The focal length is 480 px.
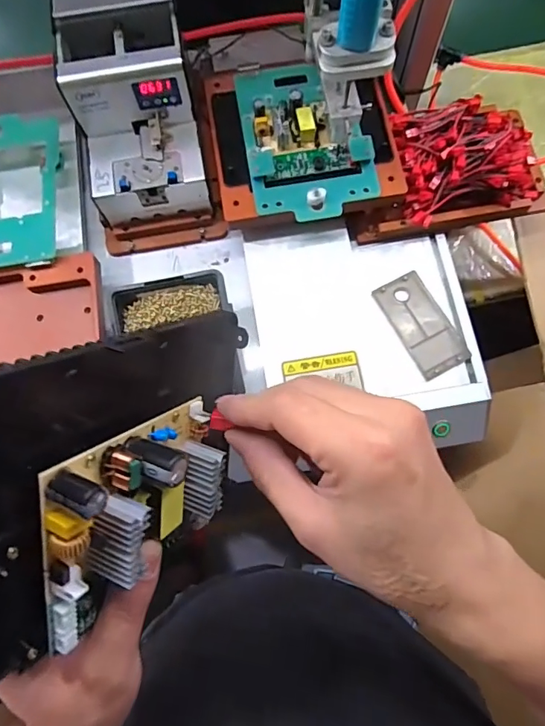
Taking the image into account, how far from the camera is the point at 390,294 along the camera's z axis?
55.3 centimetres

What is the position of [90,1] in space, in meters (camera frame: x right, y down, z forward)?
(-0.186, -0.370, 0.494)

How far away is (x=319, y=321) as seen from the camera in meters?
0.538

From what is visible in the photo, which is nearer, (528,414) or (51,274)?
(51,274)

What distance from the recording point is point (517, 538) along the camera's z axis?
57.3 cm

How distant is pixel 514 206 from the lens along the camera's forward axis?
0.557 m

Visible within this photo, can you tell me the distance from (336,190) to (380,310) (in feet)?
0.457

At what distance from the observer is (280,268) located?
54.5cm

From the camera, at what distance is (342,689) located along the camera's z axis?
0.262 m

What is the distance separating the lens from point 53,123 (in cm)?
54.2

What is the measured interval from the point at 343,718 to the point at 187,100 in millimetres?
538

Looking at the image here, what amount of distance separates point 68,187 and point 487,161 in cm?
48.0

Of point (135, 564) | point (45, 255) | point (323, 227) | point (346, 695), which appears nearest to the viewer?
point (135, 564)

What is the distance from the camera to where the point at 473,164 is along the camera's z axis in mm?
540

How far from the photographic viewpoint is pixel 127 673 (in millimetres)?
229

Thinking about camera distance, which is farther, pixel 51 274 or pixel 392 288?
pixel 392 288

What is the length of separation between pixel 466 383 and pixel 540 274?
185 millimetres

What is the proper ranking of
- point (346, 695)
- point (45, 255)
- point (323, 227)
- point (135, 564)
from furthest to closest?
point (323, 227)
point (45, 255)
point (346, 695)
point (135, 564)

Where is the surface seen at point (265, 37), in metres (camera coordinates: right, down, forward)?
(-0.009, -0.425, 0.629)

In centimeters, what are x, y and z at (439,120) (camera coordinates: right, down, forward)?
(19.2, -28.0, 55.6)

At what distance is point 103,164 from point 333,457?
1.492 feet

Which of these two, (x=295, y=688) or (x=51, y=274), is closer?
(x=295, y=688)

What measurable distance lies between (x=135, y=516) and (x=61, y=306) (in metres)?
0.372
